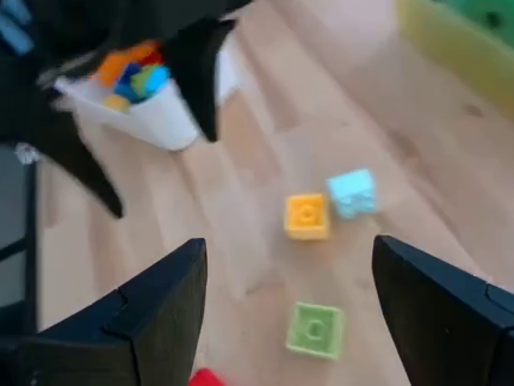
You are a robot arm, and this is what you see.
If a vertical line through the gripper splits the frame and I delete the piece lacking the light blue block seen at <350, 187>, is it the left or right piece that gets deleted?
left
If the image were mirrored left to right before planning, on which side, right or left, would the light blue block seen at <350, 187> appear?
left
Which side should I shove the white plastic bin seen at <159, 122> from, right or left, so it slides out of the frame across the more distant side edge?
left
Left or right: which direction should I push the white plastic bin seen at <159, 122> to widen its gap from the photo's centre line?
left
